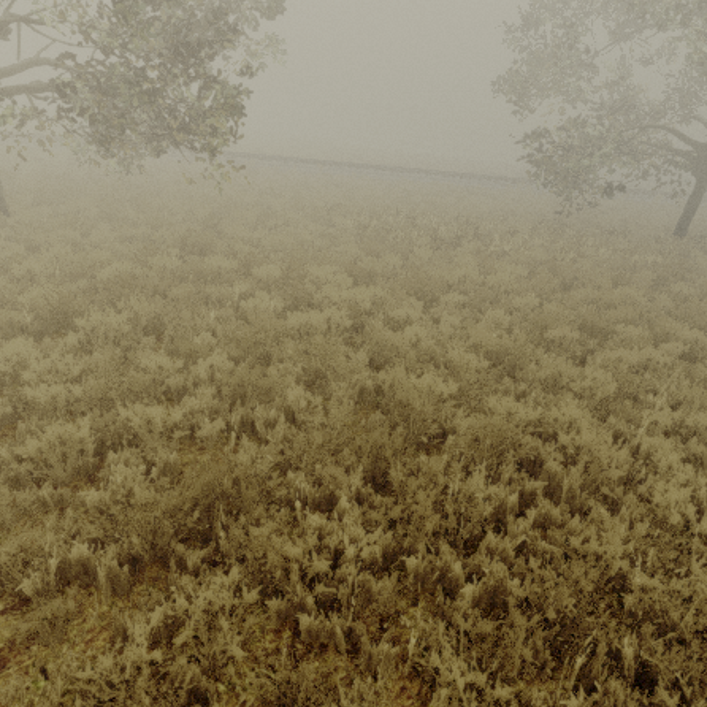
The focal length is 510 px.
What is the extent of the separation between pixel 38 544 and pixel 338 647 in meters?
2.22

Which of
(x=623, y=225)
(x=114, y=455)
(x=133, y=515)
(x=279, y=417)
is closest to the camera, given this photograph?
(x=133, y=515)

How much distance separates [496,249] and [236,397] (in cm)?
999

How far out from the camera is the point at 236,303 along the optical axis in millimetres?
9073

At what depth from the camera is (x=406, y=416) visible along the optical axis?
5.99 m

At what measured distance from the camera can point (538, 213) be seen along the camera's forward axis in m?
22.3

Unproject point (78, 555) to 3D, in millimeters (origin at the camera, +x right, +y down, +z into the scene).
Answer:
(-2020, 1472, 3772)

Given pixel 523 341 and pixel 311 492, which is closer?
pixel 311 492

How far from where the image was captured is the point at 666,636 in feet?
12.1

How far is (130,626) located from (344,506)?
5.88 feet

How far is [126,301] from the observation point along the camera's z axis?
8065 millimetres

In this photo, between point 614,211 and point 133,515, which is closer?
point 133,515

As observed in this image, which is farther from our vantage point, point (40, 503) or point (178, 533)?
point (40, 503)

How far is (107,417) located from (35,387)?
4.24 feet

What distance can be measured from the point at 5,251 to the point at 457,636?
9909 millimetres

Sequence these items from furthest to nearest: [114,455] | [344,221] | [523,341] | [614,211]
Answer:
[614,211]
[344,221]
[523,341]
[114,455]

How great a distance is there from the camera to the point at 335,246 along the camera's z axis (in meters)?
13.6

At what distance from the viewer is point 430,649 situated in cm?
348

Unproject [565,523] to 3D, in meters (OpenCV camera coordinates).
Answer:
(2.01, 1.61, 4.98)

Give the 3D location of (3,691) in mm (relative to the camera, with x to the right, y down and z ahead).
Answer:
(-2061, 1984, 3065)

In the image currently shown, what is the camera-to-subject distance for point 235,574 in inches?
136

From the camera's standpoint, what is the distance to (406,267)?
12380 mm
